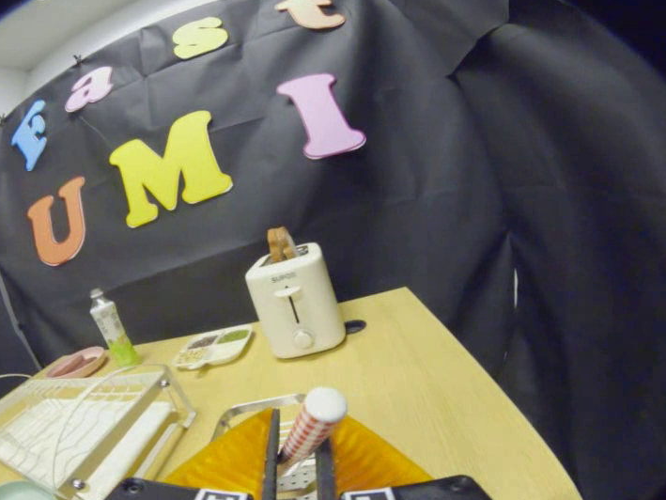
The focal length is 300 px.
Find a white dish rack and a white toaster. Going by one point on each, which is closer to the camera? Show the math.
White dish rack: pixel (81, 430), depth ≈ 33.4 cm
White toaster: pixel (289, 285), depth ≈ 42.5 cm
Compare the depths: 33.4 < 42.5
Closer: white dish rack
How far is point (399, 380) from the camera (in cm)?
32.2
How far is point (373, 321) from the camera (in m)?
0.518
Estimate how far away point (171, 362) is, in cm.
57.5
